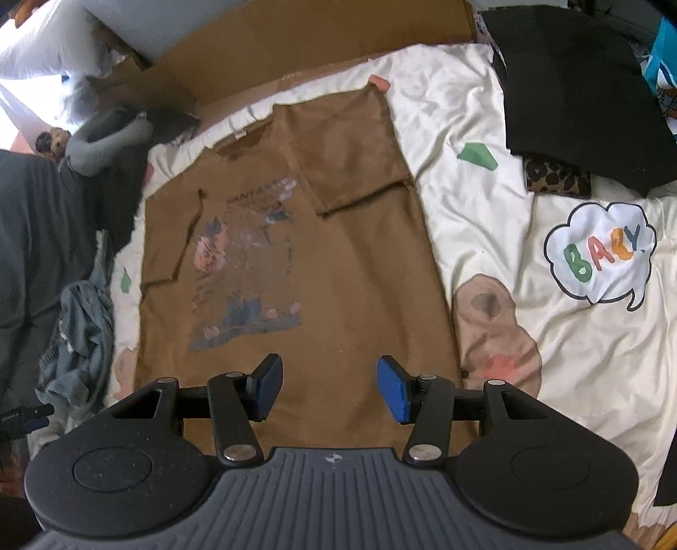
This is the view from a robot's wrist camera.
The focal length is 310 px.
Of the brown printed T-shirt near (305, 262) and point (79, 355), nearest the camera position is the brown printed T-shirt near (305, 262).
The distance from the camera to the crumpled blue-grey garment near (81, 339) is 0.562 metres.
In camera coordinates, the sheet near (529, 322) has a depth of 0.297 metres.
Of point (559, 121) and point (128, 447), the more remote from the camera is point (559, 121).
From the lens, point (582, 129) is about 0.249 metres away.
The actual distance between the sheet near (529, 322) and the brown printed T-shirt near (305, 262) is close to 0.296 metres.
